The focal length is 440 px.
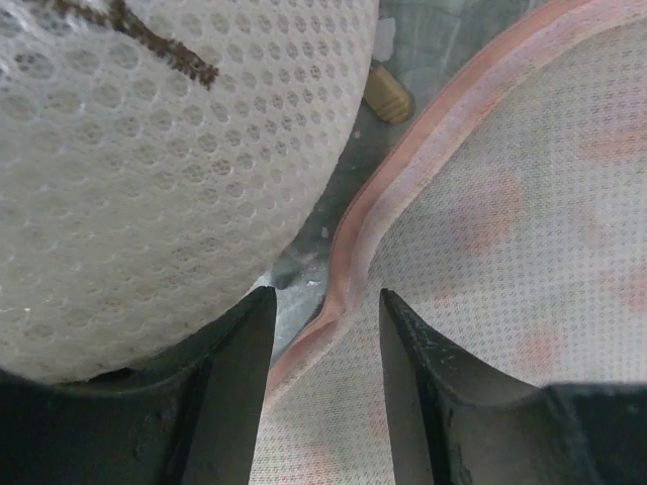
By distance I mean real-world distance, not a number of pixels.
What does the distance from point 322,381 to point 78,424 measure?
140 mm

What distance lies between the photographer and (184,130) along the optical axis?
0.217ft

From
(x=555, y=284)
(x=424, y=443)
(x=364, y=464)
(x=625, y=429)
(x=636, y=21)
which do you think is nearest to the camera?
(x=625, y=429)

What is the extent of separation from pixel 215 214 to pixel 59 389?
0.128 feet

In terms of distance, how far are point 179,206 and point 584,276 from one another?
0.443 feet

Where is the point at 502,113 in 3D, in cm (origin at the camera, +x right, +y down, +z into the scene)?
(5.1, -3.7, 12.2)

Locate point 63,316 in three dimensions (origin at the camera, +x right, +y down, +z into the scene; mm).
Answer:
(-37, 11, 63)

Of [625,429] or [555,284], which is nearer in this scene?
[625,429]

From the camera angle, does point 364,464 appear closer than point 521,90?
No

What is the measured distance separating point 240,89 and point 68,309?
0.04 m

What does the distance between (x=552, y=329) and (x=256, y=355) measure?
109 mm

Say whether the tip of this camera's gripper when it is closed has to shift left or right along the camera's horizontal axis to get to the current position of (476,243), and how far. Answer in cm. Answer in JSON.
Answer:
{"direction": "right", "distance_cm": 4.9}

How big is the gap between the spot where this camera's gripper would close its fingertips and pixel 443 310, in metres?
0.04

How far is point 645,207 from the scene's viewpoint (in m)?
0.13

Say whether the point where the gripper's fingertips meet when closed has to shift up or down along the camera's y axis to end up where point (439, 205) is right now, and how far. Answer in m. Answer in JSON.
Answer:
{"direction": "up", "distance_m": 0.030}

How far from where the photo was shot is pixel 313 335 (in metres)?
0.17

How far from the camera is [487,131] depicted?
125 millimetres

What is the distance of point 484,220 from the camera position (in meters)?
0.14

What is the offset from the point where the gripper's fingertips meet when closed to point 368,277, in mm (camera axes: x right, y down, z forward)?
(14, -6, 1)

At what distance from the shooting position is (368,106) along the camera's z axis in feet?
0.41

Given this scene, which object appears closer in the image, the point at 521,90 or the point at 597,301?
the point at 521,90

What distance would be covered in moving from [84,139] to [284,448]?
17.6cm

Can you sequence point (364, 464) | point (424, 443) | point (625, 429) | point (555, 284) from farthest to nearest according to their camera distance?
point (364, 464)
point (555, 284)
point (424, 443)
point (625, 429)

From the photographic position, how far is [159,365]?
82mm

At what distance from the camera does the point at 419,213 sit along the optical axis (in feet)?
0.46

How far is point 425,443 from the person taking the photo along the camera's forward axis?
5.9 centimetres

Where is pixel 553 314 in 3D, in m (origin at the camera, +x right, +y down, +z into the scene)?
(0.082, 0.026, 0.152)
